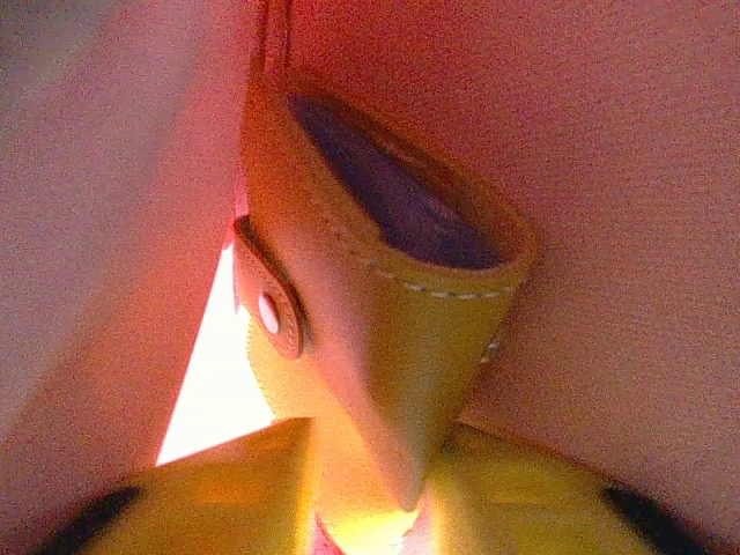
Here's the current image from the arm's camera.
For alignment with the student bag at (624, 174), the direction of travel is right.
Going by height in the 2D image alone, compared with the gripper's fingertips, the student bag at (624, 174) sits higher.
